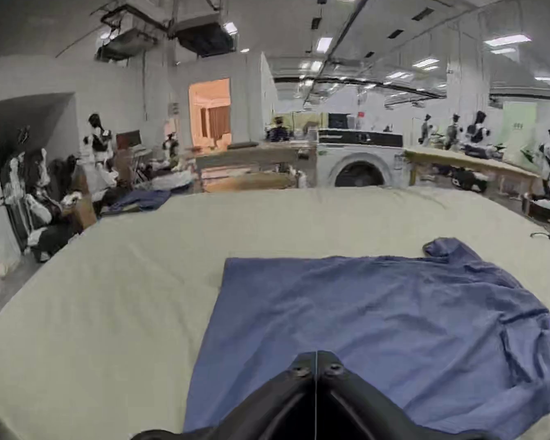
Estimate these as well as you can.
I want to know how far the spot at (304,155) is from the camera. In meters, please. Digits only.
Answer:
1.53
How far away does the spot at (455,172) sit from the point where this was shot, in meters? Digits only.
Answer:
3.54
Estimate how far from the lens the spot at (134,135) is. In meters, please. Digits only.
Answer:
4.62
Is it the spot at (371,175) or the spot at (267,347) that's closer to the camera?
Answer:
spot at (267,347)
